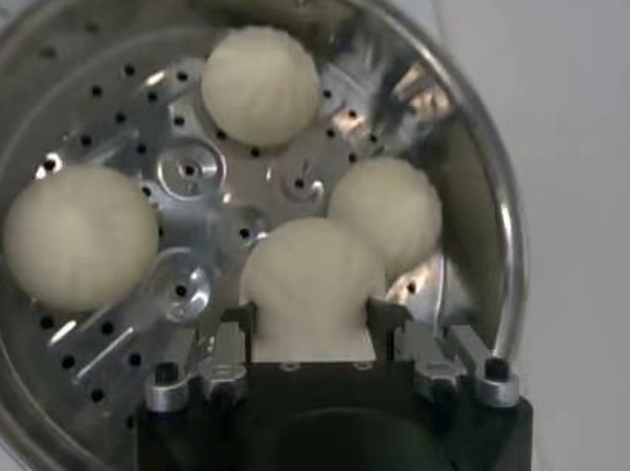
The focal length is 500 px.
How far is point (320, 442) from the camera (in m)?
0.130
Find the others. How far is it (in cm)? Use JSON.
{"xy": [81, 234], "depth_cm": 23.0}
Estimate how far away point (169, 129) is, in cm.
30.8
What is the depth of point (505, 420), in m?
0.144
